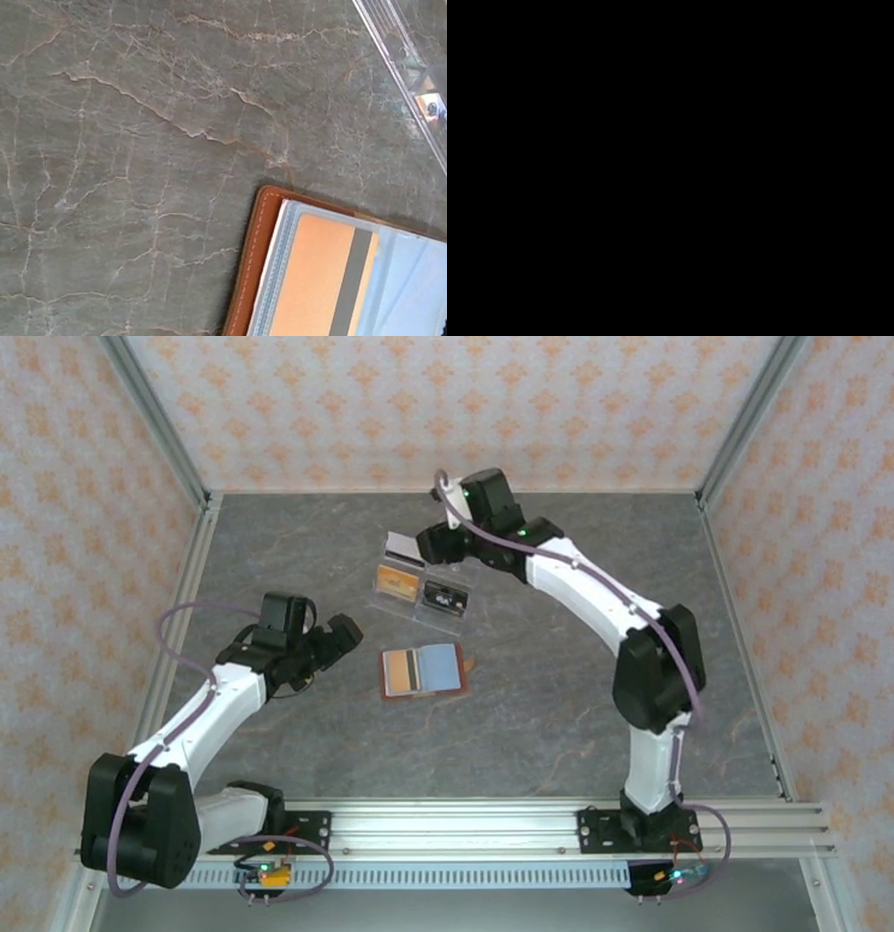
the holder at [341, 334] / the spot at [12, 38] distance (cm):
18.7
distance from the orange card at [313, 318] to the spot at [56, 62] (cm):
15.2
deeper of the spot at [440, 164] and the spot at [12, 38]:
spot at [440, 164]
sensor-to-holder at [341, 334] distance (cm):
22.5
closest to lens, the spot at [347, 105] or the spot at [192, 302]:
spot at [192, 302]
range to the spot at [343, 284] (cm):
22.2
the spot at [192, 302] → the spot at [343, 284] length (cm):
7.4
